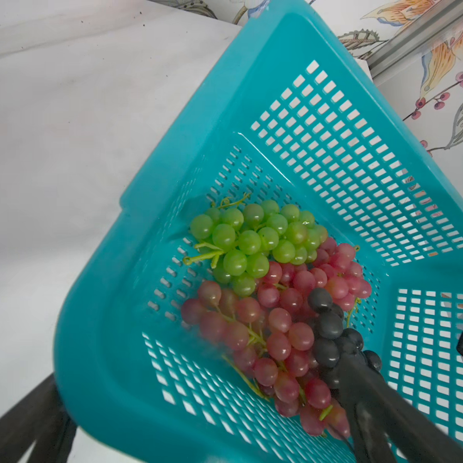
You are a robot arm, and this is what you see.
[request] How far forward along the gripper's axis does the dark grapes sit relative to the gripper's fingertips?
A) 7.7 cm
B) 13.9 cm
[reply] A
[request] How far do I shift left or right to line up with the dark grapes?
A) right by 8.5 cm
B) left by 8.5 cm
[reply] A
